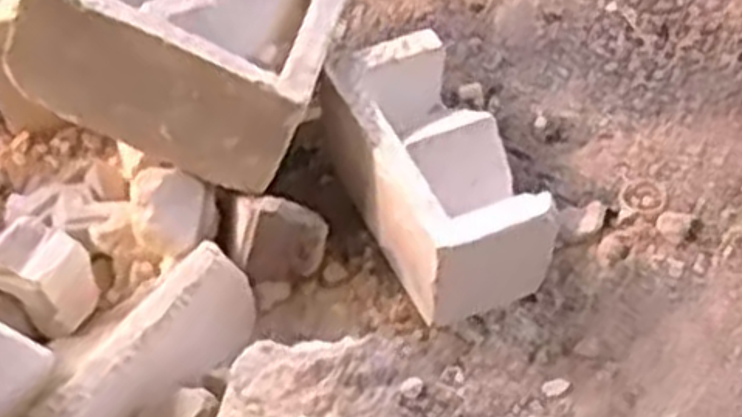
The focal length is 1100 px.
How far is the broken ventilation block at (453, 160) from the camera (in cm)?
84.8
